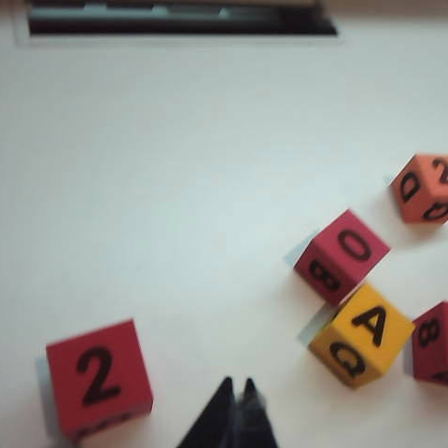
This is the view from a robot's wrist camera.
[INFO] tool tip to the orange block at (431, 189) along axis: 31.0 cm
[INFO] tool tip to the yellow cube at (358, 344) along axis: 16.1 cm
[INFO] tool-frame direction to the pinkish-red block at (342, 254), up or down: down
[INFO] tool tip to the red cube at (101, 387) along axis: 10.4 cm
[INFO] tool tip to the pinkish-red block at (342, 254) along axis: 22.3 cm
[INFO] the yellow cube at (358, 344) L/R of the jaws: right
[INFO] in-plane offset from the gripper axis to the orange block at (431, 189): right 15.3 cm, down 8.8 cm
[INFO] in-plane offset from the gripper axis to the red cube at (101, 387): left 9.4 cm, down 12.2 cm
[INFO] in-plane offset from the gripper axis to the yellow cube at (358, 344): right 6.5 cm, down 14.3 cm
